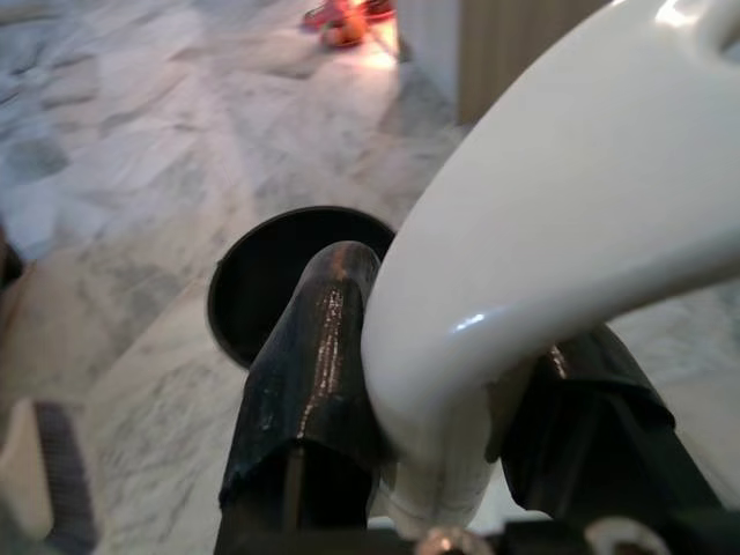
Q1. Distance of the white curved grip at column 554, row 231 from the lens?
A1. 63 millimetres

Q2. Assess if the spot at pixel column 575, row 246 is at a larger distance from the camera than the spot at pixel column 198, row 374. True or false?
A2. false

Q3. Has the spot at pixel column 589, row 45 got more than 150 millimetres of space between it and the camera? True or false?
A3. false

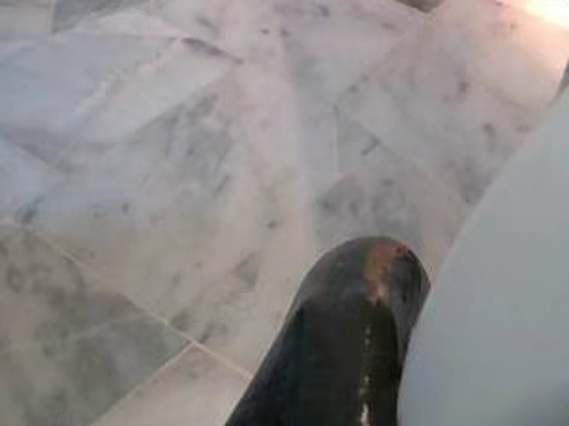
Q4. Distance of the spot at pixel column 301, row 29 from the lens?
A4. 1396 millimetres

Q5. Assess if the spot at pixel column 384, row 87 is at a larger distance from the camera than the spot at pixel column 293, row 218. True or false?
A5. true

Q6. Has the spot at pixel column 432, row 167 got more than 2700 millimetres of space between it and the camera? True or false?
A6. false

